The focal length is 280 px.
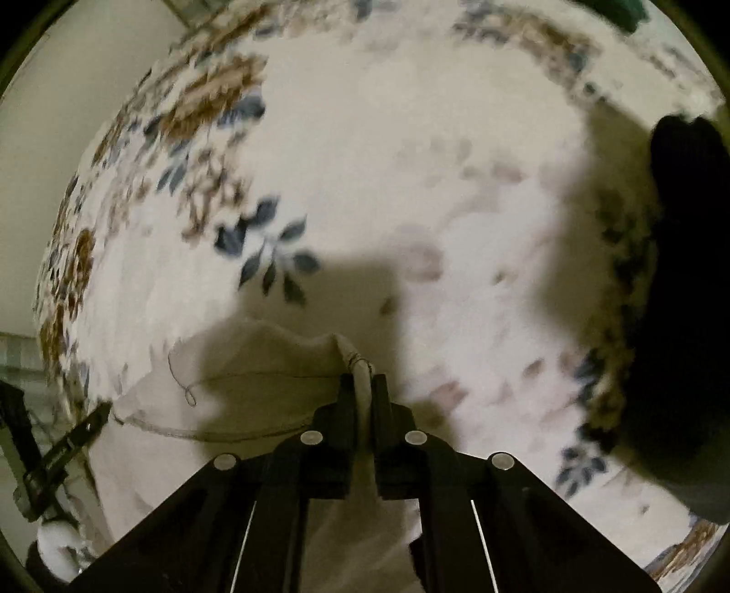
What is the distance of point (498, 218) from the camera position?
0.14 metres

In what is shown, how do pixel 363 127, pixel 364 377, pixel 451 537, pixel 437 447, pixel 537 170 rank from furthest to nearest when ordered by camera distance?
pixel 363 127, pixel 537 170, pixel 364 377, pixel 437 447, pixel 451 537

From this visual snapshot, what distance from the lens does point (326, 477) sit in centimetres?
6.6

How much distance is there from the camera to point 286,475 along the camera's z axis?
61 mm

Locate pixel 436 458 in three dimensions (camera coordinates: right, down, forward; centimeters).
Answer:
(1.8, 3.8, 6.3)

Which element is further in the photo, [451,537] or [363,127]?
[363,127]

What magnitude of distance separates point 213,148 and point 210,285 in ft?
0.49

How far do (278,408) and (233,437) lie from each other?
0.04m

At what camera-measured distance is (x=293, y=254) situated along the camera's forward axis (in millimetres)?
166

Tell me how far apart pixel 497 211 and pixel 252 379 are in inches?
6.50

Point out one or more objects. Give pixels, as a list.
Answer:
- blanket [410, 159]
- garment [273, 360]
- dark mass [685, 297]

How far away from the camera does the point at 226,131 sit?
211 mm

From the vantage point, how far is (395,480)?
0.06 m

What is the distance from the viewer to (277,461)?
0.214ft

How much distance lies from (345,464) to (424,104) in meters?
0.23

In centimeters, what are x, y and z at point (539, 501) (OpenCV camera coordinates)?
(4.5, 5.0, 4.9)

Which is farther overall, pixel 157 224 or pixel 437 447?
pixel 157 224

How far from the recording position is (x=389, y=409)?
89 mm
